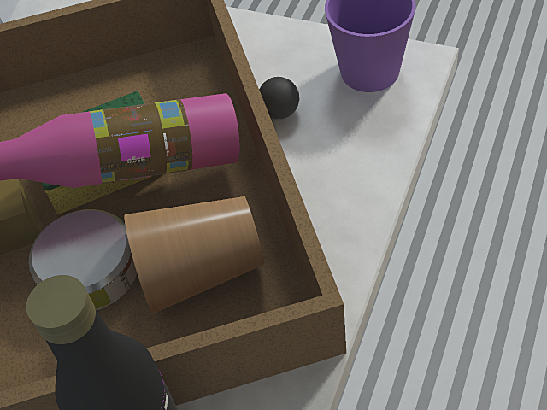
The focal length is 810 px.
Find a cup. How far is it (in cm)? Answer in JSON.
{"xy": [369, 52], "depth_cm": 72.9}
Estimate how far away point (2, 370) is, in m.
0.636
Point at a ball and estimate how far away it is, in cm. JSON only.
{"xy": [279, 97], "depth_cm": 74.1}
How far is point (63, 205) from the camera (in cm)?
71.7
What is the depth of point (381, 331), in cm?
166.0
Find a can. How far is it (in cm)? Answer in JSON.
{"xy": [86, 254], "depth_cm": 65.2}
